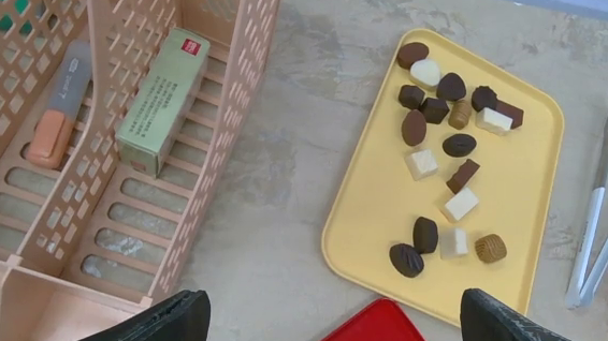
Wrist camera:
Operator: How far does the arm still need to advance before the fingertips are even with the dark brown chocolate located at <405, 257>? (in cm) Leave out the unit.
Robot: 18.6
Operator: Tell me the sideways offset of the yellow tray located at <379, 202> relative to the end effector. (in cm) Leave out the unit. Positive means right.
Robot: +3.0
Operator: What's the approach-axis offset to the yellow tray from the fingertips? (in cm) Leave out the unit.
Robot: 24.2
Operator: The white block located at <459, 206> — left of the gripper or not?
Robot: No.
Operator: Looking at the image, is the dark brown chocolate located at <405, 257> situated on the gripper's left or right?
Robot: right
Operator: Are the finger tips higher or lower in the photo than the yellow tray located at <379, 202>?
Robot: Lower.
